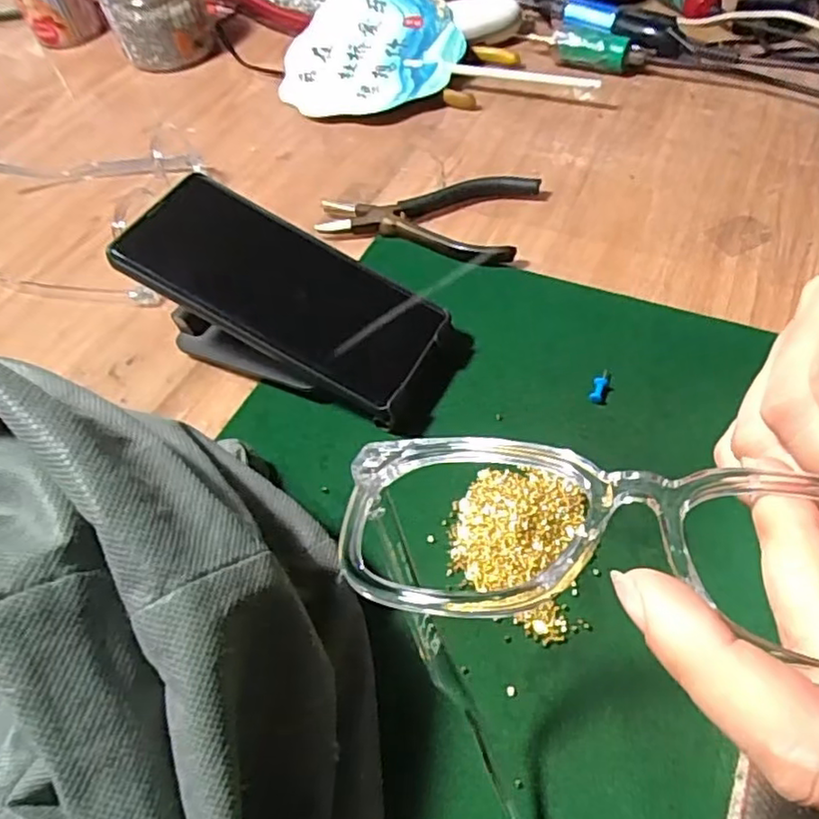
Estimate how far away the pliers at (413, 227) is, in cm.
43.7
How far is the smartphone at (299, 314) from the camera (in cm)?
34.3
